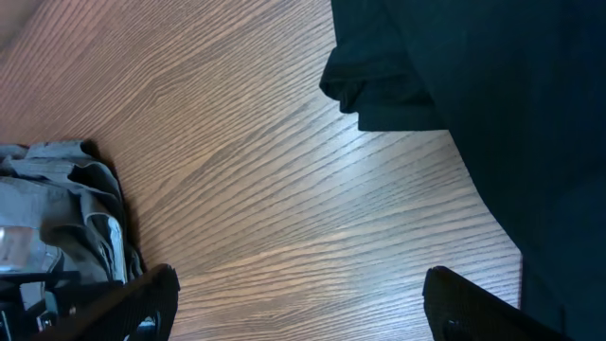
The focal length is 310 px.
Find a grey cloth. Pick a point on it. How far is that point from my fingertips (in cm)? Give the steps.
Where the fingertips would meet: at (299, 282), depth ~ 9.5 cm
Grey cloth: at (60, 188), depth ~ 37.7 cm
Ahead = object depth - fingertip depth = 37.7 - 9.5 = 28.2 cm
Right of the fingertips ~ -29.8 cm
Down from the fingertips ~ -1.2 cm
Total distance = sqrt(ahead**2 + right**2 + down**2) = sqrt(28.2**2 + (-29.8)**2 + (-1.2)**2) = 41.0 cm
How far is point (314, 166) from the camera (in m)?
0.289
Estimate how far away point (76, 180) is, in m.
0.374
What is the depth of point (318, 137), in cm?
28.2
